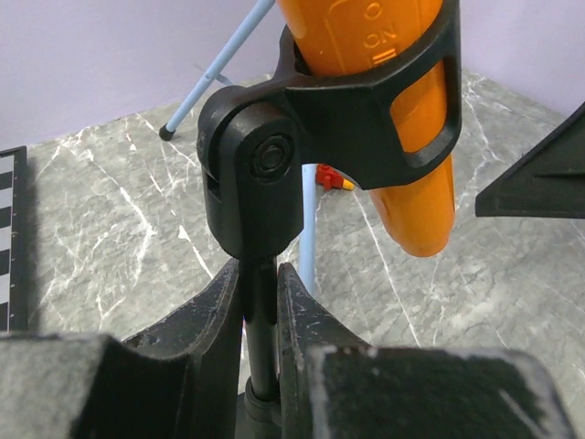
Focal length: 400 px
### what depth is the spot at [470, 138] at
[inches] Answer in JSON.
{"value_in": 22.9}

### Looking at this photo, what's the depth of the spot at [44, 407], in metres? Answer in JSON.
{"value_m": 0.030}

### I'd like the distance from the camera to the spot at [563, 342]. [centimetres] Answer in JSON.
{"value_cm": 36.2}

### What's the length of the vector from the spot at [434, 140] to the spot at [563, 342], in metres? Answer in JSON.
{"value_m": 0.348}

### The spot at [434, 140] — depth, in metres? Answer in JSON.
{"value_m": 0.115}

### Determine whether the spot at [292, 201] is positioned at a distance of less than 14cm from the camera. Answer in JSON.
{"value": true}

